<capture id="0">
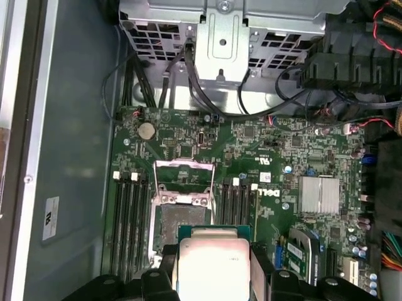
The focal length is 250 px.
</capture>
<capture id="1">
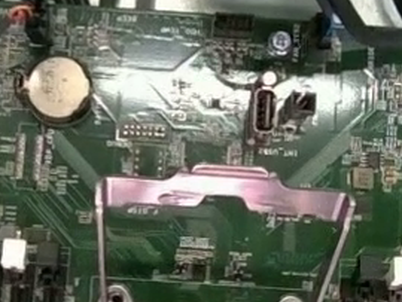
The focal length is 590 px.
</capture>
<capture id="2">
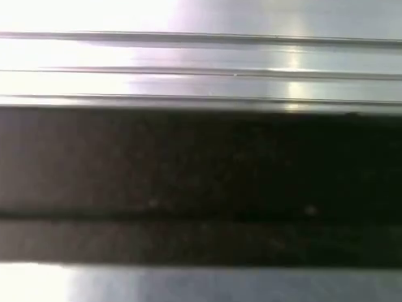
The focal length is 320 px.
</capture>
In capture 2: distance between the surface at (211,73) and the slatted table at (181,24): 3.6cm
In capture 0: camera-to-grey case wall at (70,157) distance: 20.6cm
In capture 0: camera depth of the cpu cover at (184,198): 28.7cm
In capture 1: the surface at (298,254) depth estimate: 18.9cm
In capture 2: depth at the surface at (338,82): 21.2cm
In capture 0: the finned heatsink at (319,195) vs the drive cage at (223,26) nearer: The drive cage
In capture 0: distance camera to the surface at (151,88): 32.2cm
